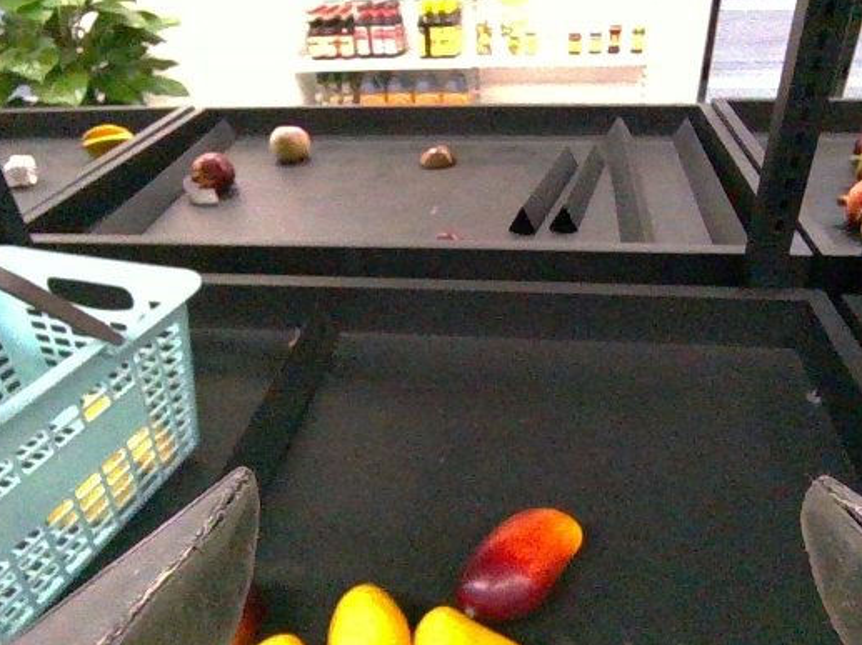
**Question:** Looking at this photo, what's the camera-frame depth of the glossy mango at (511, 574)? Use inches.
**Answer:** About 20.2 inches.

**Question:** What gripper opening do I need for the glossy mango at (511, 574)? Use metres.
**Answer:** About 0.064 metres.

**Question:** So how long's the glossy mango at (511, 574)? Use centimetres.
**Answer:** About 10.9 centimetres.

